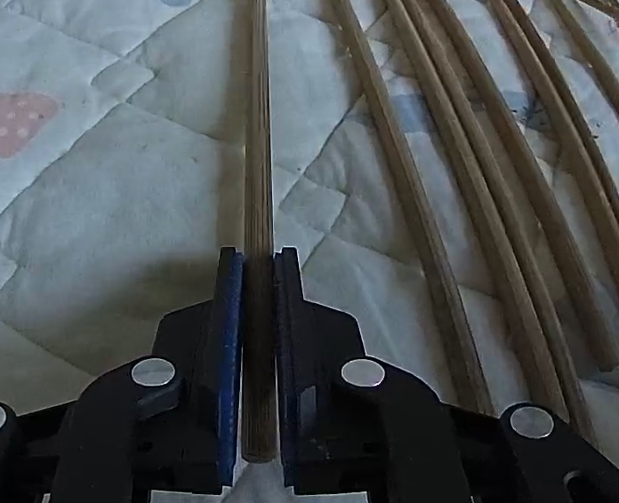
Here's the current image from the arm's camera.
Of the two, the spot at (238,301) and the spot at (510,35), the farther is the spot at (510,35).
The 3D distance between the spot at (378,231) and the spot at (510,35) comes to 5.2 inches.
The camera is separated from the spot at (378,231) by 6.0 inches.
Measured from the camera, the spot at (238,263) is 4.6 inches away.
The photo places the spot at (537,104) at a depth of 7.9 inches.
Looking through the camera, the spot at (453,19) is about 8.4 inches away.
In camera coordinates, the spot at (92,422) has a depth of 2.7 inches.
